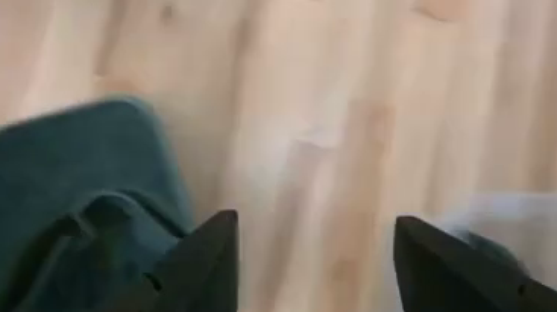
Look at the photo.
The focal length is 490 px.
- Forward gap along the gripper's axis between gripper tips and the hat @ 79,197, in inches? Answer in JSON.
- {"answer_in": 9.9}
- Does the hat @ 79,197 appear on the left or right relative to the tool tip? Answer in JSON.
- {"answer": "left"}
